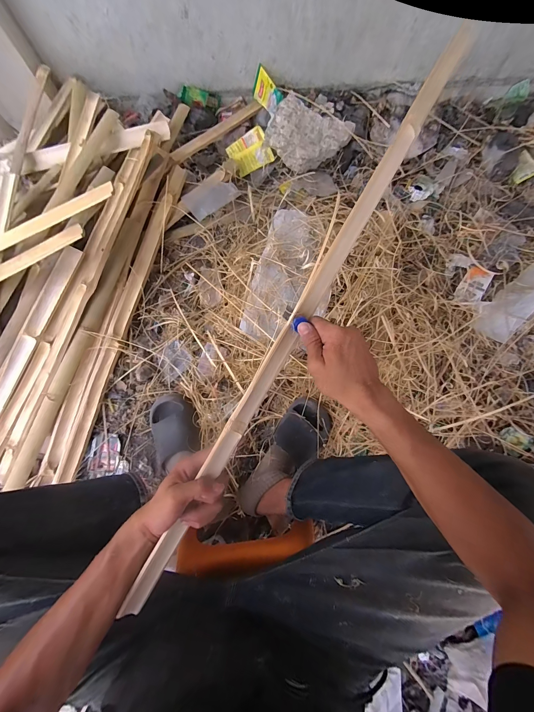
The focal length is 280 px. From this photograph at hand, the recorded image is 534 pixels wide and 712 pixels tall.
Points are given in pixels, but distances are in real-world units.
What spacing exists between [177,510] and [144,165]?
0.757 m

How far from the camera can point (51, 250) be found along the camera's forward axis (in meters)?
0.580

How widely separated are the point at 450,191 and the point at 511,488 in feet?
2.776

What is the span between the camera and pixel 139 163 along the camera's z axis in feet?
2.204

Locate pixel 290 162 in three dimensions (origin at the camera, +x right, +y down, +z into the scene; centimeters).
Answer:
(7.0, -56.2, 80.7)

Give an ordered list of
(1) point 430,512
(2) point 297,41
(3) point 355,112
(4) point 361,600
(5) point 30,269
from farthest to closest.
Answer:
1. (3) point 355,112
2. (2) point 297,41
3. (5) point 30,269
4. (4) point 361,600
5. (1) point 430,512

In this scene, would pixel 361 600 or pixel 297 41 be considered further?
pixel 297 41

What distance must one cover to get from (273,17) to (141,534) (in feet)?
3.730

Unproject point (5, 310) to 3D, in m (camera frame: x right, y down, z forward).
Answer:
(-0.605, -0.105, 0.643)

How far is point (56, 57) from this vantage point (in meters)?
0.749

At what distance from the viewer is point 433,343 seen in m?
0.625

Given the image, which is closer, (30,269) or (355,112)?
(30,269)

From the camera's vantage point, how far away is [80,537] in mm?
440

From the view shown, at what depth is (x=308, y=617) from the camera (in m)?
0.368

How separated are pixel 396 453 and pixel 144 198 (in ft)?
2.694

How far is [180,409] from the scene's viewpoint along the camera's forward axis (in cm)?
66.1

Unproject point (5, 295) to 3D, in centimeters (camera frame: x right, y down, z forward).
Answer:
(-60.0, -13.9, 63.8)

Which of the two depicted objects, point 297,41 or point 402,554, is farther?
point 297,41

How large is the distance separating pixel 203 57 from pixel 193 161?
0.246 metres

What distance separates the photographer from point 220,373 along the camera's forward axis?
696mm

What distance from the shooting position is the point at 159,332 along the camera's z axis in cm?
74.8

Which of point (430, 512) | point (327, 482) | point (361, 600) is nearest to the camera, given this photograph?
point (430, 512)

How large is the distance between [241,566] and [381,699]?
42.1 cm
